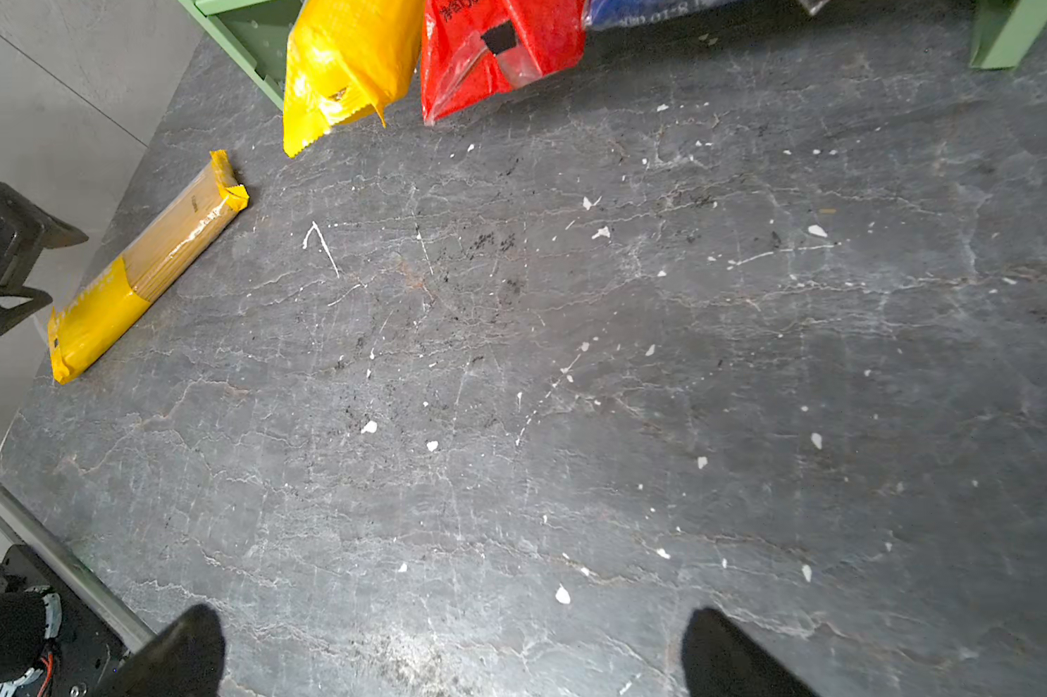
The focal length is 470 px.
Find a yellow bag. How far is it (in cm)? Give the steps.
Location: (152, 261)
Endpoints: (50, 359), (233, 177)
Size in the image = √((233 - 50)² + (359 - 177)²) = 258 px
Real size ≈ 26.5 cm
Distance from the camera = focal length · real size / size in the image = 470 · 26.5 / 258 = 48.3 cm
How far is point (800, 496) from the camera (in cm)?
22.1
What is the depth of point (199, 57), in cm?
61.9
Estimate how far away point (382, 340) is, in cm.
35.2
